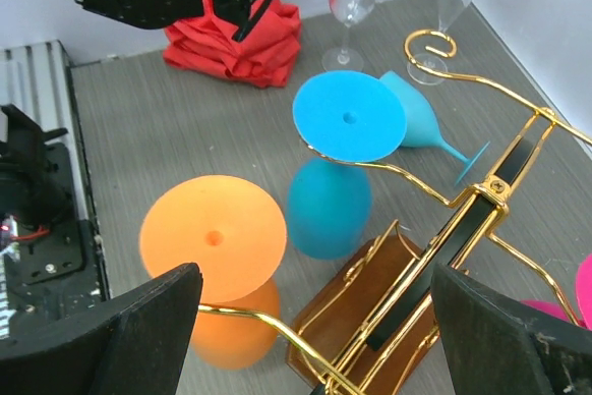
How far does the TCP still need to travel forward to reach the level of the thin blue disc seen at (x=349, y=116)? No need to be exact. 14 centimeters
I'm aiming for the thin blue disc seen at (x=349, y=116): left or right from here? right
